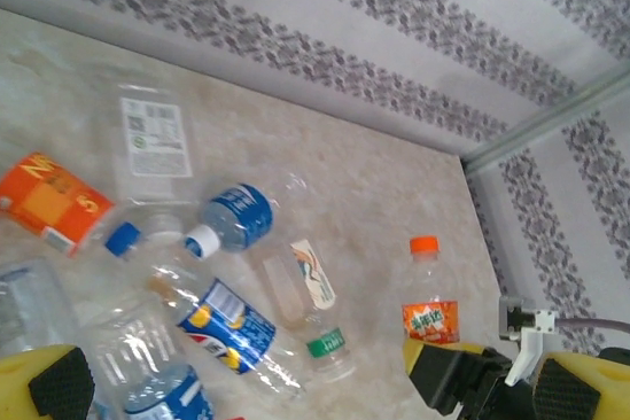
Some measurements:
After exchanging the two side halves of this picture, would the left half contain the orange-label bottle at pixel x=48, y=200? no
Picture this frame reflected across its horizontal center line. On which side of the orange cap at pixel x=426, y=243, right or left, does the orange-label bottle at pixel x=48, y=200 land? left
